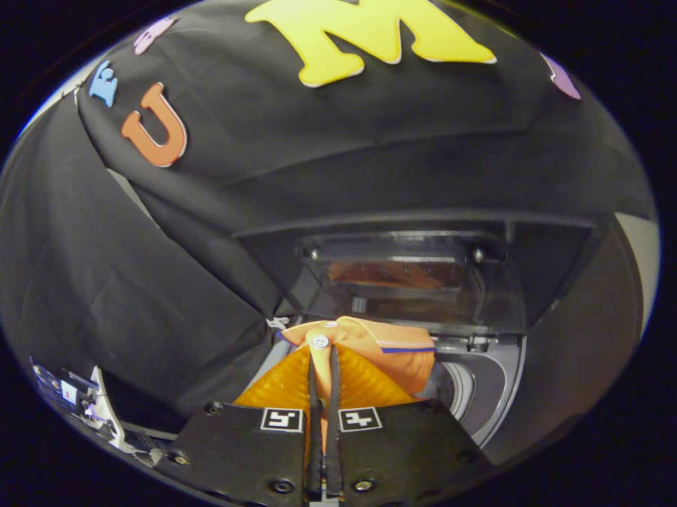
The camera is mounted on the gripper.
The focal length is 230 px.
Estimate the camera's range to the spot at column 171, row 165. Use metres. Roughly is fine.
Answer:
I'd say 0.50m.
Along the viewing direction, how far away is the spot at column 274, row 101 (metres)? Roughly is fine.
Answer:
It's about 0.34m away.
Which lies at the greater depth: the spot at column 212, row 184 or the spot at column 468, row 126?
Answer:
The spot at column 212, row 184 is farther.
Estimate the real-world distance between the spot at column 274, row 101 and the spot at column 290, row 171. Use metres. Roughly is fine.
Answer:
Just about 0.20m.
